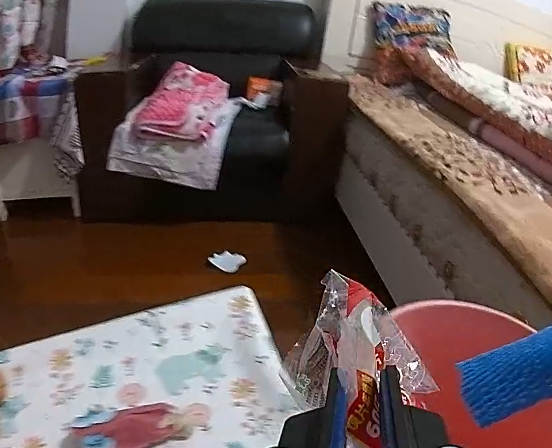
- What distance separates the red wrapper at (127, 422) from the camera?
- roughly 253 mm
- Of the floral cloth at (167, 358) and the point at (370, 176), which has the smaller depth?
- the floral cloth at (167, 358)
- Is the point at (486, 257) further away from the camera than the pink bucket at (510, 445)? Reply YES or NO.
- YES
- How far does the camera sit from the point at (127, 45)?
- roughly 1711 mm
